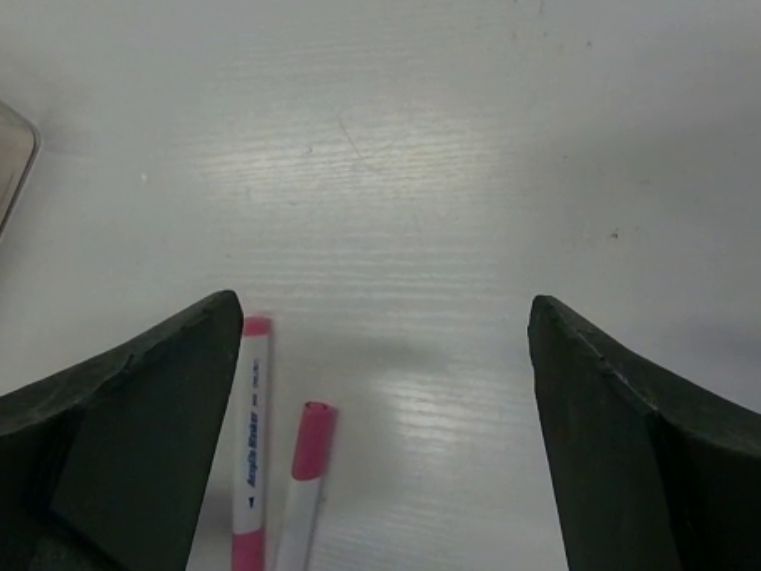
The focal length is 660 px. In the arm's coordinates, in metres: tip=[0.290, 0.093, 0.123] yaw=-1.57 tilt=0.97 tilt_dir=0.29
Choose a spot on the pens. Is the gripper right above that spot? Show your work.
Pens: at (254, 464)
Going straight down, the gripper lands at: (506, 285)
Gap right in the picture ≈ -0.111 m
Gap up in the picture ≈ -0.082 m
Picture right, in the arm's axes = (cos(yaw), sin(yaw)) = (cos(-1.57), sin(-1.57)) = (0.001, -1.000)
Picture up, in the arm's axes = (-sin(yaw), cos(yaw)) = (1.000, 0.001)
Move = gap right × picture right + gap up × picture up = -0.111 × (0.001, -1.000) + (-0.082) × (1.000, 0.001) = (-0.082, 0.111) m
New position = tip + move = (0.290, 0.093) + (-0.082, 0.111) = (0.208, 0.204) m
Length of the move = √((-0.082)² + 0.111²) = 0.138 m
Lined up (within 0.02 m)? 0.138 ≥ 0.02, so no
